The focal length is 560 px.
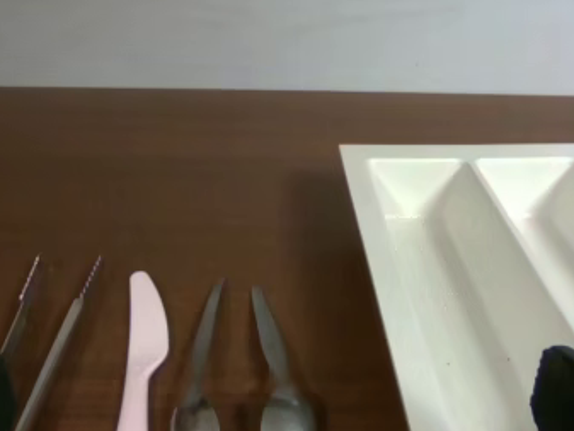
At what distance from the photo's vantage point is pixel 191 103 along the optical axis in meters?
0.582

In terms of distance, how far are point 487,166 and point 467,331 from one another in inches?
5.10

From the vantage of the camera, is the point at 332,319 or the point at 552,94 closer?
the point at 332,319

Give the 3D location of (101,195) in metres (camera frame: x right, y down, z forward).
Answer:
(-0.149, -0.017, 0.439)

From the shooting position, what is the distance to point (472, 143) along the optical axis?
0.523 metres

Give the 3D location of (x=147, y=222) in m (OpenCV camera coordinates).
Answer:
(-0.104, 0.005, 0.411)

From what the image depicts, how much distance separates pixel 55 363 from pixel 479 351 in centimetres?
23.6

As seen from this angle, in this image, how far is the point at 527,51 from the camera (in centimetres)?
59.2

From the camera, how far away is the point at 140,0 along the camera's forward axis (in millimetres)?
560

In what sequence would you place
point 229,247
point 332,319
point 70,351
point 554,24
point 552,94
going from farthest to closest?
1. point 552,94
2. point 554,24
3. point 229,247
4. point 332,319
5. point 70,351

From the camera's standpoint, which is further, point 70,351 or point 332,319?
point 332,319

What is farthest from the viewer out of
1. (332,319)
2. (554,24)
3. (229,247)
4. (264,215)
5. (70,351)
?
(554,24)

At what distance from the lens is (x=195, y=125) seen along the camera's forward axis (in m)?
0.541

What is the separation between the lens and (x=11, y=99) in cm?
58.0

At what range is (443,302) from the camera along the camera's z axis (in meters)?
0.350

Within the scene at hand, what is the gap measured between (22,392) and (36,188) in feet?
0.668

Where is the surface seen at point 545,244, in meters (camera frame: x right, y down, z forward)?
(0.185, 0.020, 0.400)

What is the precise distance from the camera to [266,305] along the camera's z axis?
13.53 inches

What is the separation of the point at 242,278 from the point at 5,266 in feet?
0.520

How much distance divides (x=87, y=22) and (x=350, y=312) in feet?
1.412

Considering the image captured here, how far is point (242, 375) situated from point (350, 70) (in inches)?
15.78

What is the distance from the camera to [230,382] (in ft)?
0.978

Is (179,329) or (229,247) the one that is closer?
(179,329)
